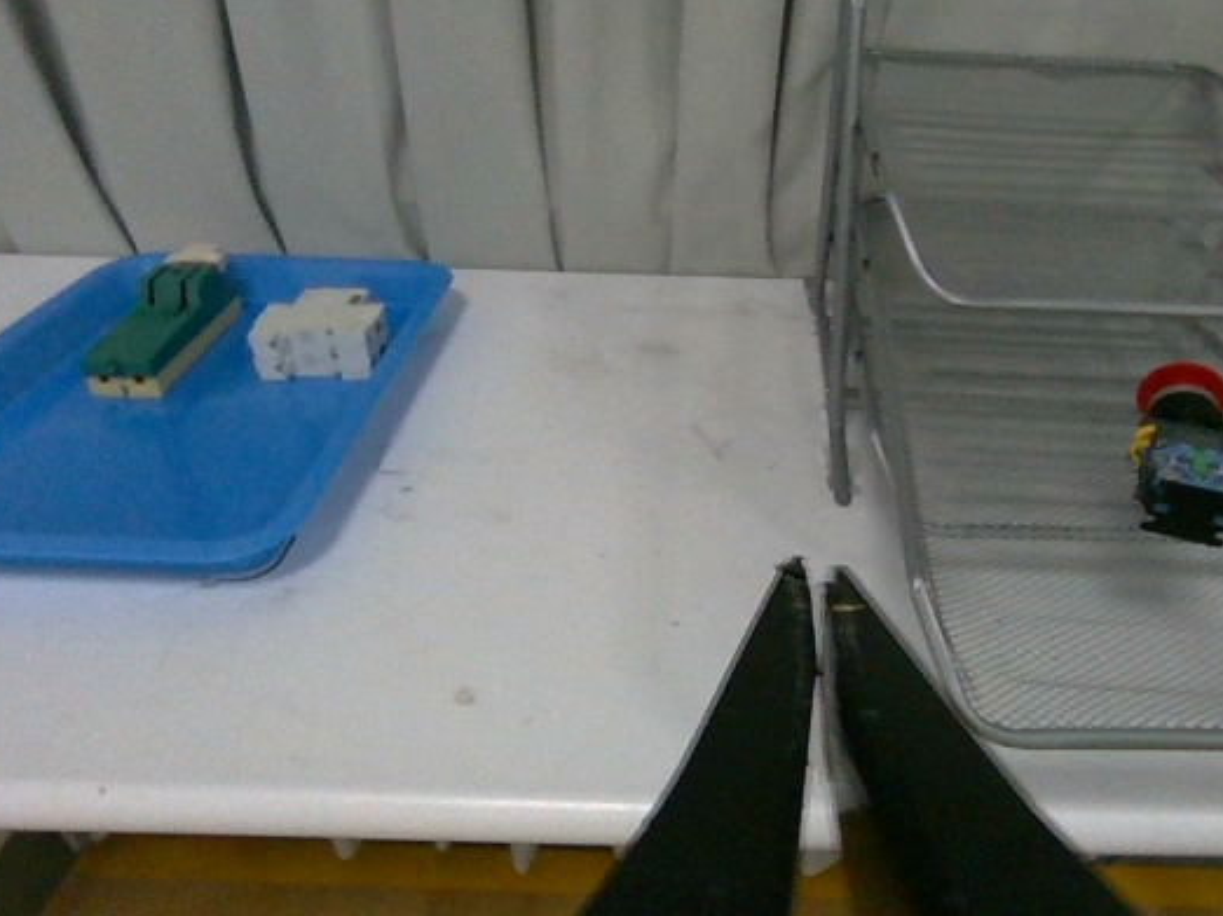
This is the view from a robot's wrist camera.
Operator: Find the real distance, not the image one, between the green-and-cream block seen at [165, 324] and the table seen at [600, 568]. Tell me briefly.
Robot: Somewhere around 35.8 centimetres.
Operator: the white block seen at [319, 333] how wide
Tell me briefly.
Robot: Around 8.4 centimetres, I'd say.
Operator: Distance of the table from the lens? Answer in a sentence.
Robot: The camera is 46.7 centimetres from the table.
